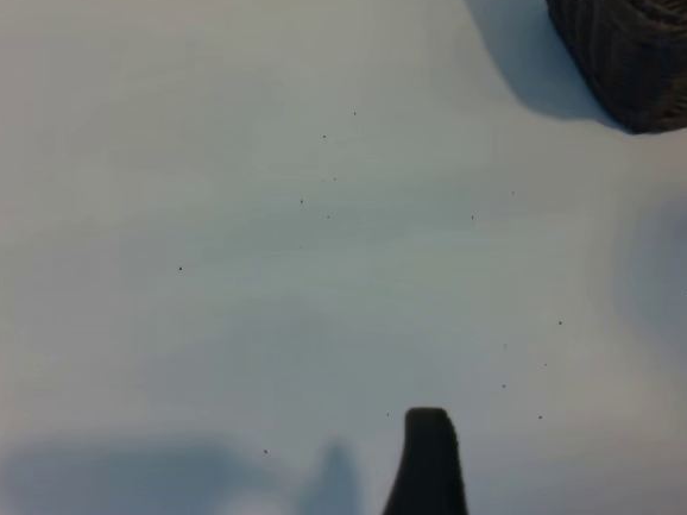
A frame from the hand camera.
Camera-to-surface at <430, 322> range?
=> The surface at <430, 322> has a depth from the camera of 13.3 inches.
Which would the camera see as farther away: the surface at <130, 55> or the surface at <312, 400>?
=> Of the surface at <130, 55> and the surface at <312, 400>, the one sitting further away is the surface at <130, 55>.
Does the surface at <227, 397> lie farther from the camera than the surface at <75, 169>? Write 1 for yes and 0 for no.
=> 0
